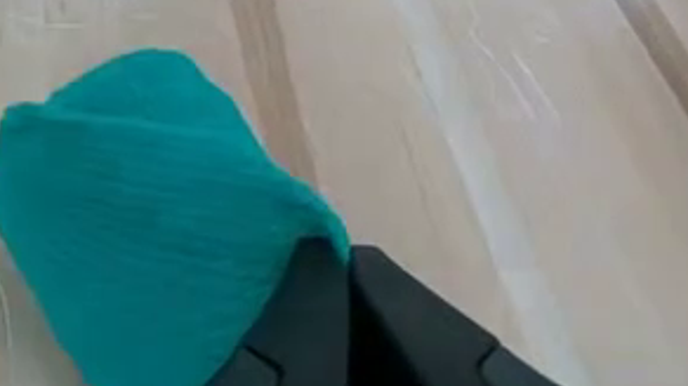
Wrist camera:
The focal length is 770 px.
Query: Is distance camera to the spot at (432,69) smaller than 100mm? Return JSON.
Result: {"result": false}
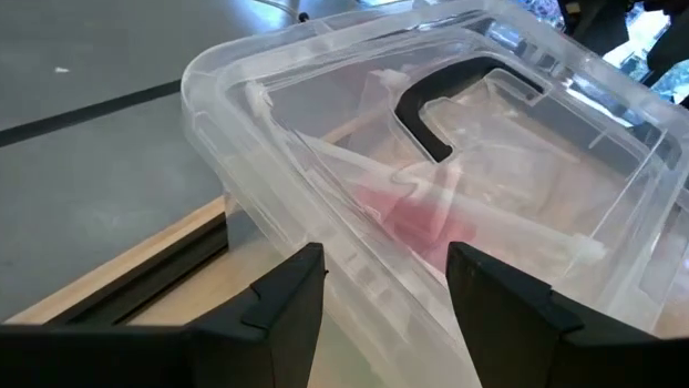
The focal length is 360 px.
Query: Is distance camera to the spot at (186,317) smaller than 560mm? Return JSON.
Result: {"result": true}
